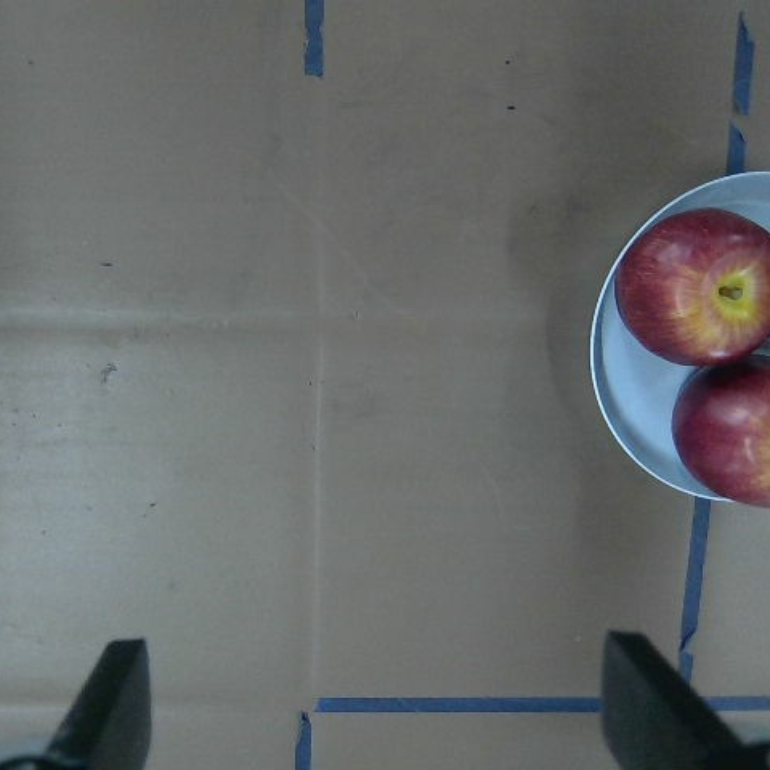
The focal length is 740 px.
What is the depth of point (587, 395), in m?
0.429
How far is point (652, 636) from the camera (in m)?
0.454
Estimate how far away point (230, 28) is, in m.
0.394
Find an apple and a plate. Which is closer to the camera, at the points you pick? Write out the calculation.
Apple: pixel (703, 281), depth ≈ 35.2 cm
Plate: pixel (639, 384), depth ≈ 42.0 cm
Comparison: 35.2 < 42.0
Answer: apple
